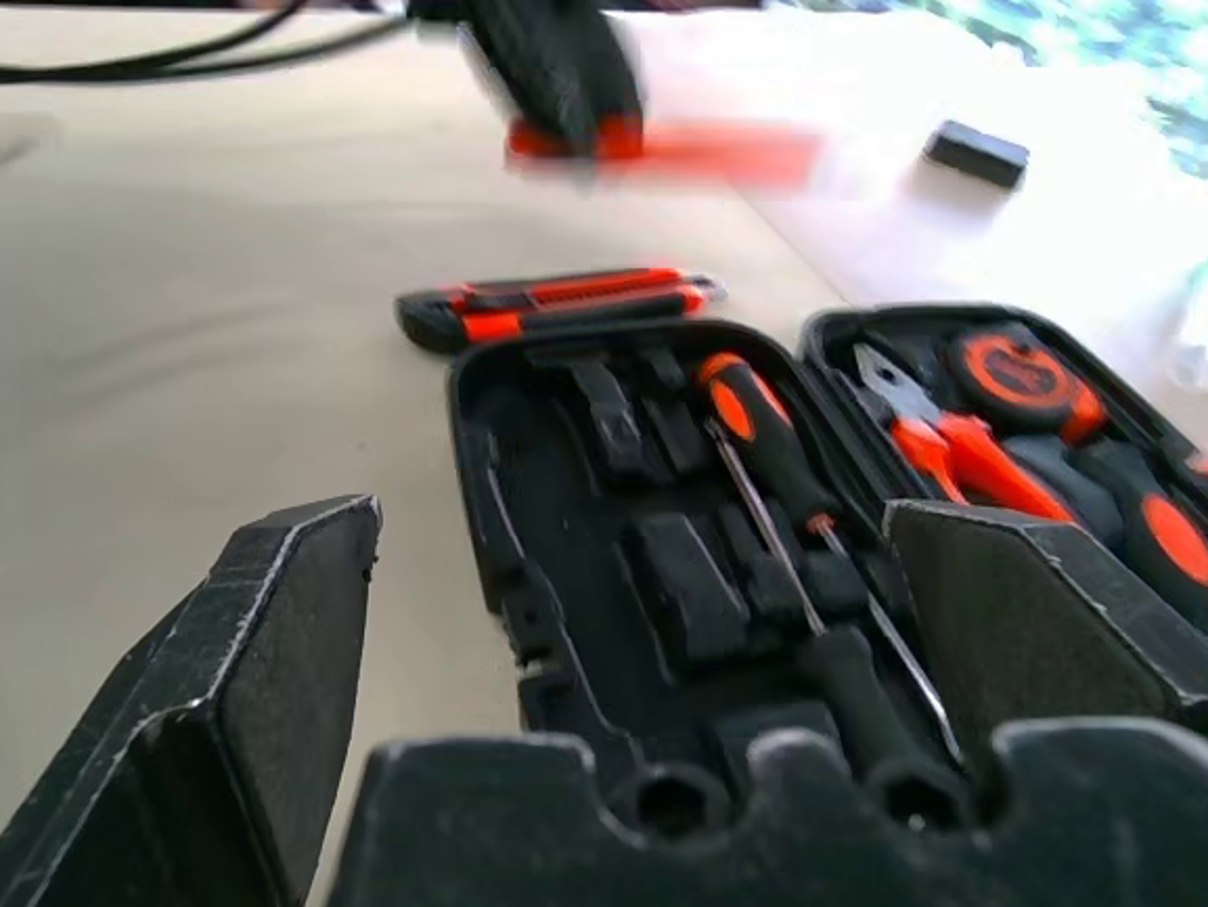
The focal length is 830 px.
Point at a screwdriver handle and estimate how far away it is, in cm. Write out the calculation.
Pixel: (750, 413)
Opposite edges: (742, 455), (792, 425)
Size in the image = √((792 − 742)² + (455 − 425)²) = 58 px
True size ≈ 2.2 cm
Distance from the camera = focal length × true size ÷ size in the image = 830 × 2.2 ÷ 58 = 31.5 cm
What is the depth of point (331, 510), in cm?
8.9
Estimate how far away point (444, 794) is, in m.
0.049
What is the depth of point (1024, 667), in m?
0.073
